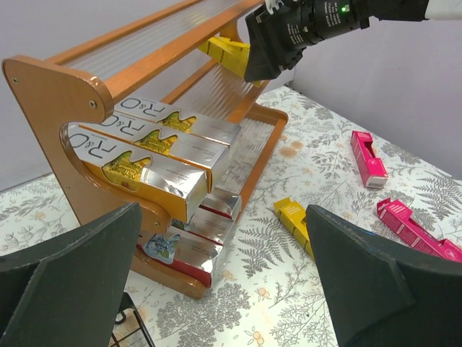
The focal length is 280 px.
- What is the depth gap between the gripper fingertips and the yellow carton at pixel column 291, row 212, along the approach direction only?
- 17.9 cm more.
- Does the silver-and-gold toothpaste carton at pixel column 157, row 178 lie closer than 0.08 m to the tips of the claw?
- no
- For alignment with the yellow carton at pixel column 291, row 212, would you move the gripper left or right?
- I'm going with right.
